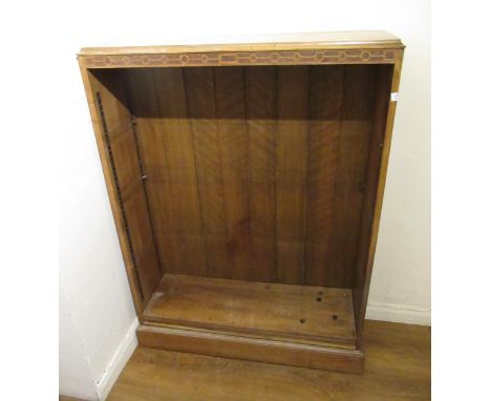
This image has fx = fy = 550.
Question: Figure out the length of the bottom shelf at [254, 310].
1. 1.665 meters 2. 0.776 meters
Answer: 2. 0.776 meters

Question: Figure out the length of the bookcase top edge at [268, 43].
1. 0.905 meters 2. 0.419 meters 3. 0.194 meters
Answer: 1. 0.905 meters

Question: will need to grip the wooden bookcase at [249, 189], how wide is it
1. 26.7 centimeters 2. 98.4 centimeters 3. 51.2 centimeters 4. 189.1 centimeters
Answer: 2. 98.4 centimeters

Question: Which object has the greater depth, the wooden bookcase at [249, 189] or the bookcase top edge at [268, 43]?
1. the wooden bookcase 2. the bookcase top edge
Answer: 1. the wooden bookcase

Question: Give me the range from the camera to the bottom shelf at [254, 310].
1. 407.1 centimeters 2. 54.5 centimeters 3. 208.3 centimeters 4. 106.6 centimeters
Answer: 3. 208.3 centimeters

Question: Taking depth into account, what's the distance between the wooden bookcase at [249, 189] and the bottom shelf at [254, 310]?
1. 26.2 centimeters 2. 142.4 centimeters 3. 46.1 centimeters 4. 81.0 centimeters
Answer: 3. 46.1 centimeters

